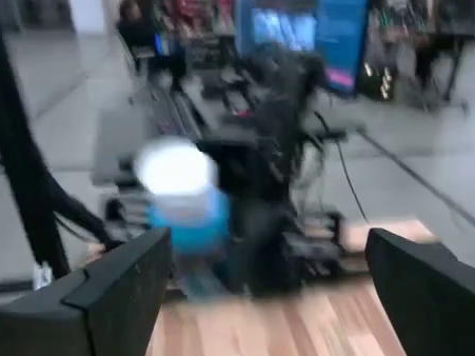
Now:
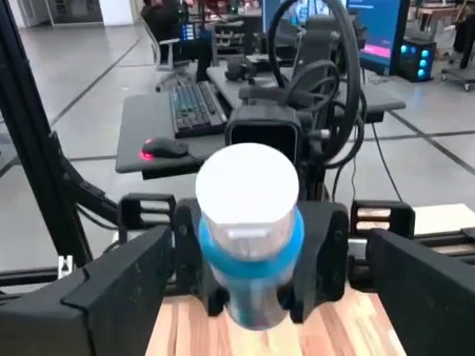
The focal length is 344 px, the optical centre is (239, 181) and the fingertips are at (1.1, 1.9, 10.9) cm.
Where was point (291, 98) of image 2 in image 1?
[261, 126]
